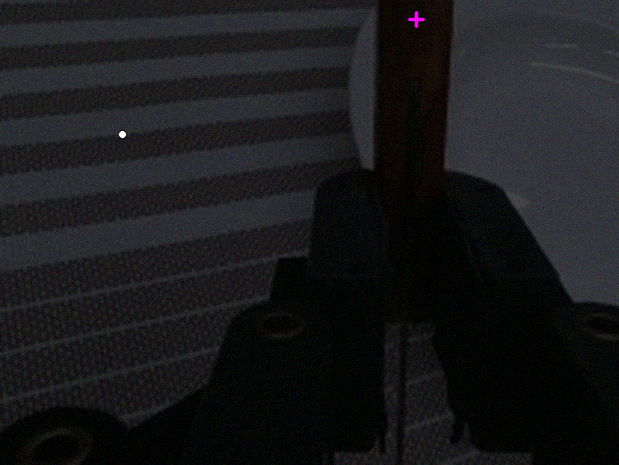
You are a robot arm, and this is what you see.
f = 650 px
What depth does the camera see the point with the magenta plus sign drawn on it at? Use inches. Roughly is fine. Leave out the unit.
3
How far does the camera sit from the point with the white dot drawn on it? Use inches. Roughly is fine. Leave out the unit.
9
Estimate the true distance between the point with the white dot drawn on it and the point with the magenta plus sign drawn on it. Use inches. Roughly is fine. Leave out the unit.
6
